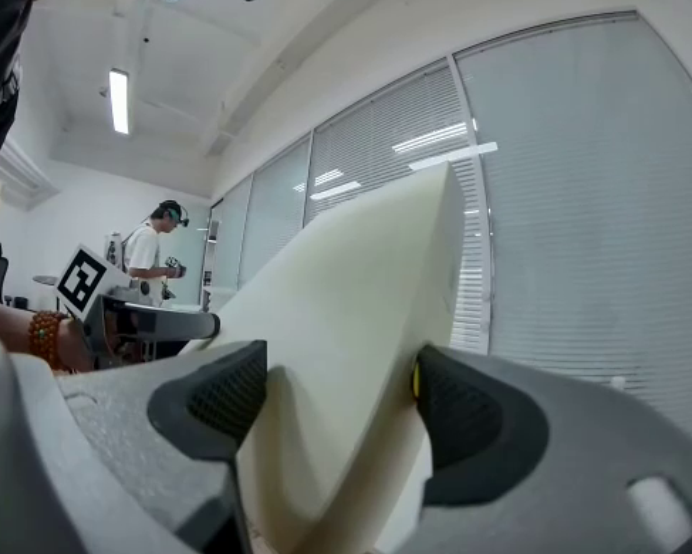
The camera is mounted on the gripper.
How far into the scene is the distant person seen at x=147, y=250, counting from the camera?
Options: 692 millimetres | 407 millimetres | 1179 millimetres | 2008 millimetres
1179 millimetres
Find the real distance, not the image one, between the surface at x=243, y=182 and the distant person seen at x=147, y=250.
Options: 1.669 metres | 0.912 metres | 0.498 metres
1.669 metres
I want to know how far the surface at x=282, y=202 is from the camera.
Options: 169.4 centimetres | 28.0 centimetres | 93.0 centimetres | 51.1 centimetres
169.4 centimetres
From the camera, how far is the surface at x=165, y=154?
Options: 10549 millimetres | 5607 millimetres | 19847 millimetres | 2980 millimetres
2980 millimetres
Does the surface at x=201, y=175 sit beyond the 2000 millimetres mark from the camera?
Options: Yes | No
Yes
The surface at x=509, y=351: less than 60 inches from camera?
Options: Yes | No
Yes
